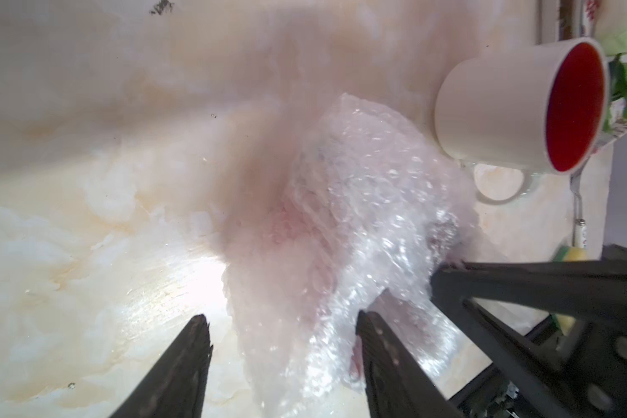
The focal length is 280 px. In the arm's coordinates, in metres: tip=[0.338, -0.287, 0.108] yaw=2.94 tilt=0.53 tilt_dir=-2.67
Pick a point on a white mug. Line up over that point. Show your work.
White mug: pixel (507, 106)
Where the gripper would land: (217, 238)
Offset right in the picture ≈ 0.187 m
Offset up in the picture ≈ 0.080 m
Picture right, in the arm's axes = (cos(yaw), sin(yaw)) = (cos(2.94), sin(2.94)) = (-0.980, 0.200)
Picture up, in the arm's axes = (-sin(yaw), cos(yaw)) = (-0.200, -0.980)
Move = offset right × picture right + offset up × picture up = 0.187 × (-0.980, 0.200) + 0.080 × (-0.200, -0.980) = (-0.199, -0.041) m
New position = tip + move = (0.338, -0.287) + (-0.199, -0.041) = (0.139, -0.328) m
Distance to move = √((-0.199)² + (-0.041)²) = 0.203 m
Lined up before the move (within 0.02 m)? 0.203 ≥ 0.02, so no
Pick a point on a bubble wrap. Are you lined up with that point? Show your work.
Bubble wrap: pixel (354, 203)
Where the gripper would land: (217, 238)
Offset right in the picture ≈ 0.045 m
Offset up in the picture ≈ 0.035 m
Picture right, in the arm's axes = (cos(yaw), sin(yaw)) = (cos(2.94), sin(2.94)) = (-0.980, 0.200)
Picture up, in the arm's axes = (-sin(yaw), cos(yaw)) = (-0.200, -0.980)
Move = offset right × picture right + offset up × picture up = 0.045 × (-0.980, 0.200) + 0.035 × (-0.200, -0.980) = (-0.051, -0.025) m
New position = tip + move = (0.338, -0.287) + (-0.051, -0.025) = (0.287, -0.312) m
Distance to move = √((-0.051)² + (-0.025)²) = 0.057 m
Lined up (within 0.02 m)? 0.057 ≥ 0.02, so no
